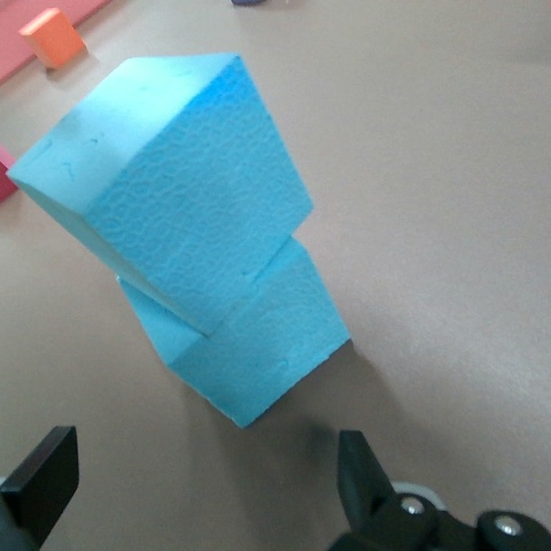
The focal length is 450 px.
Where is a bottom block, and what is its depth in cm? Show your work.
Location: (262, 343)
Edge pixels: (163, 362), (319, 275)
Size in the image = sqrt((319 - 163)**2 + (362 - 275)**2) = 179 px
True size ~ 6.1 cm
Depth = focal length * true size / size in the image = 450 * 6.1 / 179 = 15.3 cm
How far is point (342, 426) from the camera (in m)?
0.167
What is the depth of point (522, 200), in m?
0.191
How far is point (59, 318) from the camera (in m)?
0.286
